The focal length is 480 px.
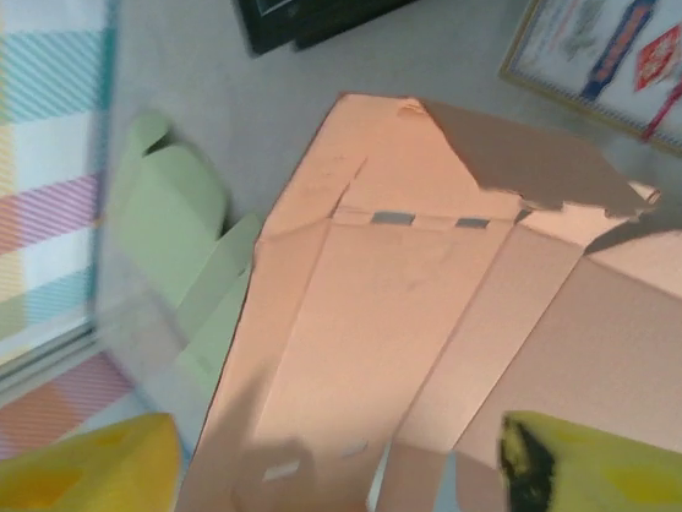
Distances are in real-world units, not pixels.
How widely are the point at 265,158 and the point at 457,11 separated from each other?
6.86 inches

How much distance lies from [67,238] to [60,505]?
0.622m

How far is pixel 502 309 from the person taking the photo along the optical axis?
0.253m

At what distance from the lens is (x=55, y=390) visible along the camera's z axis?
2.359 ft

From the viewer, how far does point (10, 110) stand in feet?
1.395

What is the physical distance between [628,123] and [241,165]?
0.878ft

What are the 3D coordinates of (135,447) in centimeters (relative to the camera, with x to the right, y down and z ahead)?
(-3.3, 3.1, 7.6)

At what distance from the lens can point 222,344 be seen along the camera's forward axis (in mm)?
459

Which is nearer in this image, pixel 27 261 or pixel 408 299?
pixel 408 299

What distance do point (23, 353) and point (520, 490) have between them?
0.802 metres

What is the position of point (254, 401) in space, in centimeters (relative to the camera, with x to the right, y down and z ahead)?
(-3.3, 5.5, 18.2)

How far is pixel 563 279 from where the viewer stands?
247 millimetres

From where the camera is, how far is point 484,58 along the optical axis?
24.4cm

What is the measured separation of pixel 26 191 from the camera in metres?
0.501

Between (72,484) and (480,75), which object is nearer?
(72,484)

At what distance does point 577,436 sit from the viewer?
3.12 inches

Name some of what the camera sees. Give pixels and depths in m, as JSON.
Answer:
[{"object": "small printed card", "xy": [623, 38], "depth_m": 0.193}]

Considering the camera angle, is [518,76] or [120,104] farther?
[120,104]
